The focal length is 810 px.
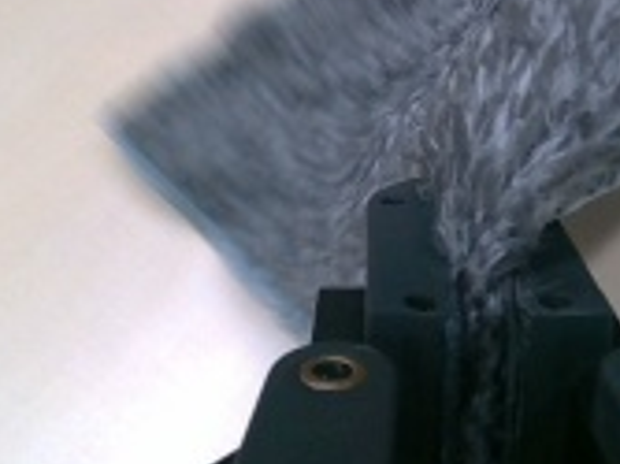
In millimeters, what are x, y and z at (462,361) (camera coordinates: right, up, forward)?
(17, -14, 87)

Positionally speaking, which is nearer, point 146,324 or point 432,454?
point 432,454

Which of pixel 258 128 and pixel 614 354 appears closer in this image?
pixel 614 354

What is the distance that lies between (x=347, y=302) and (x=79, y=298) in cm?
19.0

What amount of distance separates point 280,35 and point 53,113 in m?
0.10

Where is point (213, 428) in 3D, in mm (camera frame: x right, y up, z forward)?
(-27, -56, 233)

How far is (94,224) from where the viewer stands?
281 millimetres

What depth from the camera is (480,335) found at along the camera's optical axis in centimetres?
8.7

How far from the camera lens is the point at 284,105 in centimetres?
26.7

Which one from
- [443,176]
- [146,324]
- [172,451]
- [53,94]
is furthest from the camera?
[53,94]

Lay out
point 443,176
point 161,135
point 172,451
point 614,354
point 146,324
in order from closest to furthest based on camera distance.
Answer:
point 614,354, point 443,176, point 172,451, point 146,324, point 161,135

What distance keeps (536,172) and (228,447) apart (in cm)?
16.1

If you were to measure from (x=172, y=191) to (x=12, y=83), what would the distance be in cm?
10.0

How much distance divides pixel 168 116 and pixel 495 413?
0.22 metres

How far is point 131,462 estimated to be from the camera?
23.7cm

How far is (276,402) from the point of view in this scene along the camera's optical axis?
7.1cm

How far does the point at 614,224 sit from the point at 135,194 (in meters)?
0.16

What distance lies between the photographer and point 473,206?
0.310ft

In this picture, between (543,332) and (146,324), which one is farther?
(146,324)

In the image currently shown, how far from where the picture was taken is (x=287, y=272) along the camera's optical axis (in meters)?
0.24

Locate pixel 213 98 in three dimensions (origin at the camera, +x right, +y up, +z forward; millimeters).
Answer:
(-32, 46, 279)

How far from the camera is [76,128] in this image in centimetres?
30.4

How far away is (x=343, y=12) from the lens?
10.72 inches
